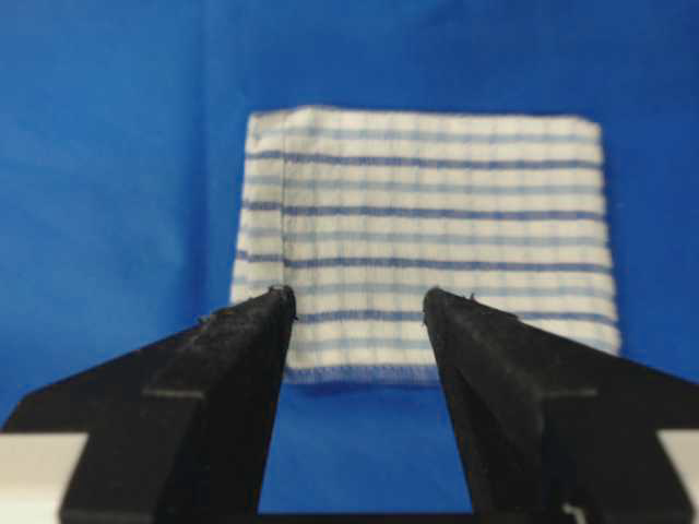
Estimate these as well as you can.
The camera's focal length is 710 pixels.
Range to the spot at pixel (369, 131), in inches? 14.6
Could you work out the distance between the spot at pixel (442, 203) and the spot at pixel (405, 346), in inches? 3.0
i need the depth for the spot at pixel (393, 352)
(in inches) 13.1
Find the depth of the spot at pixel (679, 295). (in inches) 13.6
depth of the spot at pixel (32, 149)
(in inches) 14.3
What is the depth value of the spot at pixel (168, 228), in inches? 13.8
What is the depth value of the spot at pixel (405, 346), in inches? 13.1
